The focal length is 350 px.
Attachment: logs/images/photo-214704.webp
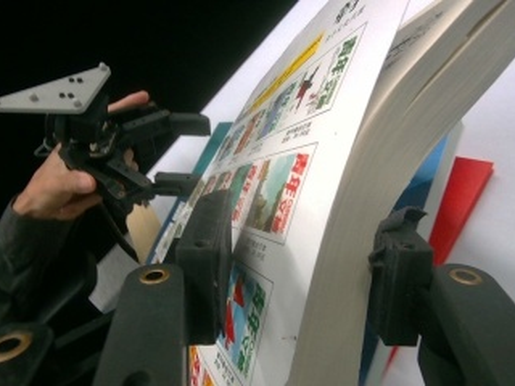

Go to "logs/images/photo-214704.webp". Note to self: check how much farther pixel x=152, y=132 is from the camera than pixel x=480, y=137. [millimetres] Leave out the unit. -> 110
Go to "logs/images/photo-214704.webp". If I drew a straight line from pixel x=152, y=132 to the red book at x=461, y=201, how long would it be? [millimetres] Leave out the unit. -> 278
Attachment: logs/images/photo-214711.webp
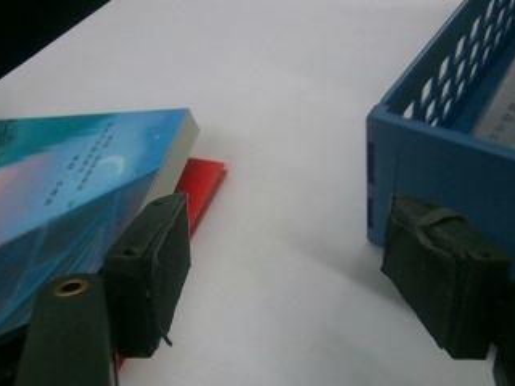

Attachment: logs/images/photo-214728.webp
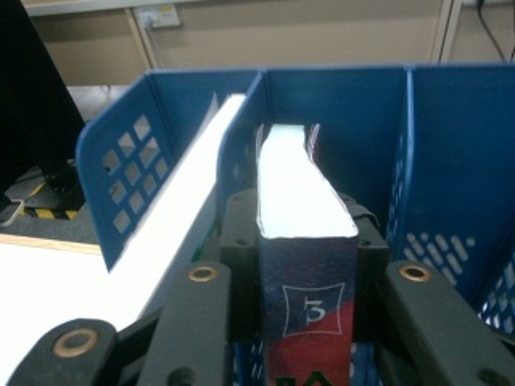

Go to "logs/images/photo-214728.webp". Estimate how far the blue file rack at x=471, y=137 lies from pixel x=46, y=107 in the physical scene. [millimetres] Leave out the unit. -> 1575
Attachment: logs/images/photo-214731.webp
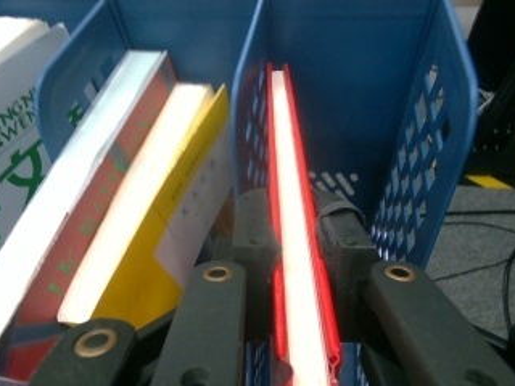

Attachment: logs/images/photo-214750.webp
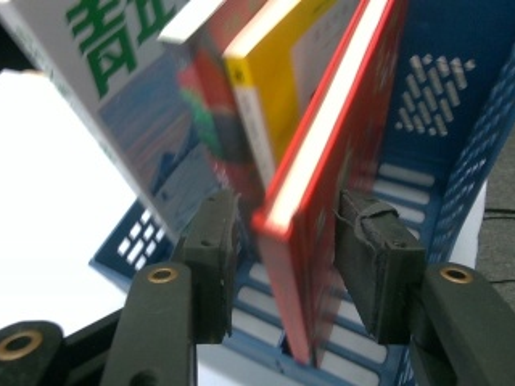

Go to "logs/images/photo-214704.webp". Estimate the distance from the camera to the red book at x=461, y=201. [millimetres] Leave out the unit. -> 220
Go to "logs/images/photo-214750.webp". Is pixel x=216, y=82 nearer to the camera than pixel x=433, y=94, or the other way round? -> pixel x=216, y=82
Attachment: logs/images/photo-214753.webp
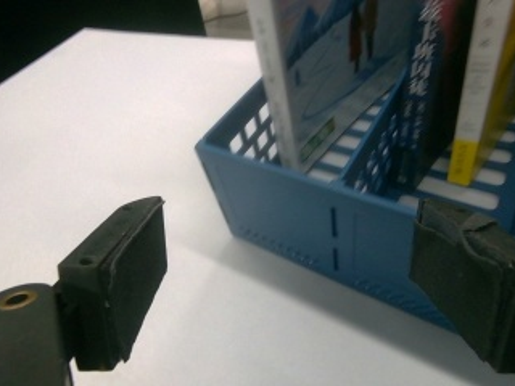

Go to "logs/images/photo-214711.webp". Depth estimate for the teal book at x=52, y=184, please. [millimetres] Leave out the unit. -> 213
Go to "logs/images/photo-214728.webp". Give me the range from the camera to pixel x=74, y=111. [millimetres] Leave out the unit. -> 1445
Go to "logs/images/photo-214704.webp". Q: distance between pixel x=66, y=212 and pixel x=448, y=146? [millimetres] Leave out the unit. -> 350
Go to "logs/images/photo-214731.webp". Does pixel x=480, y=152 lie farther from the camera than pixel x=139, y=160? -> yes
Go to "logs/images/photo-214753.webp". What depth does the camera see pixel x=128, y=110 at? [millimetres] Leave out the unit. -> 410
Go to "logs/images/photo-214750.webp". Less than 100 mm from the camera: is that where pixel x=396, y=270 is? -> yes
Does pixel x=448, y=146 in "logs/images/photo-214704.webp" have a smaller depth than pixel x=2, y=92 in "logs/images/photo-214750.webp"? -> yes
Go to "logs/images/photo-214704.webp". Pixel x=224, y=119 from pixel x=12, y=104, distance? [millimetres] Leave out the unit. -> 257
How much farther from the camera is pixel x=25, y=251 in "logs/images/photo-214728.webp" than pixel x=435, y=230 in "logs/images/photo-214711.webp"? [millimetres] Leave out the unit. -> 441
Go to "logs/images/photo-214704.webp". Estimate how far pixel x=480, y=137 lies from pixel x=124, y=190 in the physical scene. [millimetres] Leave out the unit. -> 275
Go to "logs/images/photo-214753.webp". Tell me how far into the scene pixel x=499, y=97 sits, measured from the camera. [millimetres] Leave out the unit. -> 211
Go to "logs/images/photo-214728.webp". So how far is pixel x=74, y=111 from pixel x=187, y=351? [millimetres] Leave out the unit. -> 1622
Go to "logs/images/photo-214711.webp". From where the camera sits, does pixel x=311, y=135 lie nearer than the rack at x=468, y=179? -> no
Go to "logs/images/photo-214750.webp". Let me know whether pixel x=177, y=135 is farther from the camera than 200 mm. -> yes
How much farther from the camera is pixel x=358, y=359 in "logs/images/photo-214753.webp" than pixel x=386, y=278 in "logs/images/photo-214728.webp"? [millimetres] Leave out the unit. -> 120
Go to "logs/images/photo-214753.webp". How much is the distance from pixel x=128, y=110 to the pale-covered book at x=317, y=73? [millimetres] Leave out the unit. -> 258
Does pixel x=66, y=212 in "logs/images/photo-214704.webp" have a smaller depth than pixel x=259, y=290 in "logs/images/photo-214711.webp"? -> no
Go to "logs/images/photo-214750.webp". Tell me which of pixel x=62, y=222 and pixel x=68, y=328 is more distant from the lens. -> pixel x=62, y=222
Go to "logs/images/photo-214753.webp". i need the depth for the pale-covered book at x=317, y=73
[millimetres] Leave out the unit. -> 240
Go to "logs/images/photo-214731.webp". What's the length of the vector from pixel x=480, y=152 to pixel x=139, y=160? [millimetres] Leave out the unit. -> 1411
